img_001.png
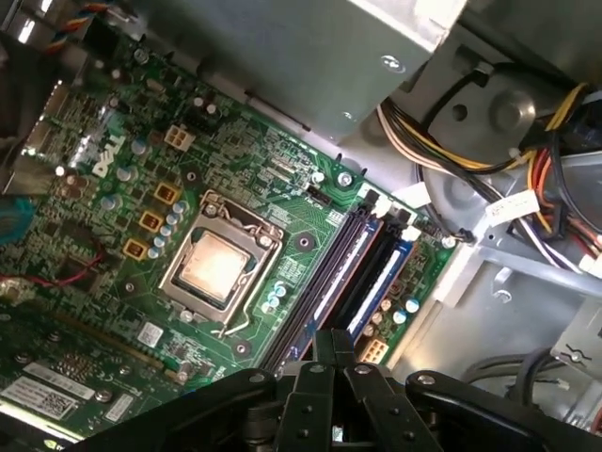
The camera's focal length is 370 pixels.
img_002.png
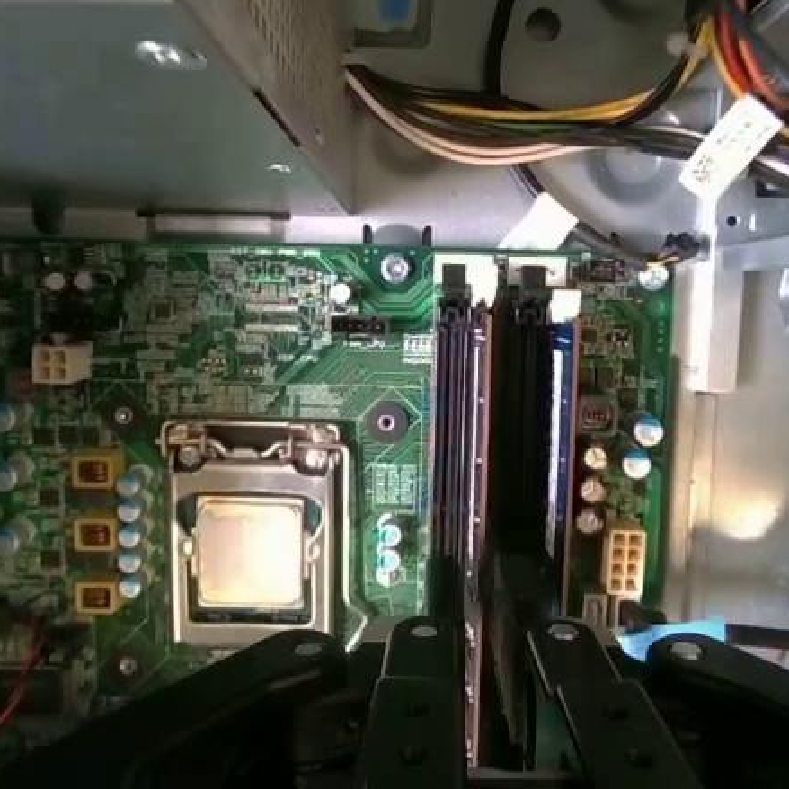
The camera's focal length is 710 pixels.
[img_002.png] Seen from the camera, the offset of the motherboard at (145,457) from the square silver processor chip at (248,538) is 3.0 centimeters left, 2.3 centimeters up and 0.1 centimeters forward.
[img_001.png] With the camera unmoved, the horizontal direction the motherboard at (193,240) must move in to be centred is right.
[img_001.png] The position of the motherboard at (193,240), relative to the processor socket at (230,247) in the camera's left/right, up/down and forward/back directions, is 2.2 centimeters left, 0.4 centimeters up and 0.0 centimeters back.
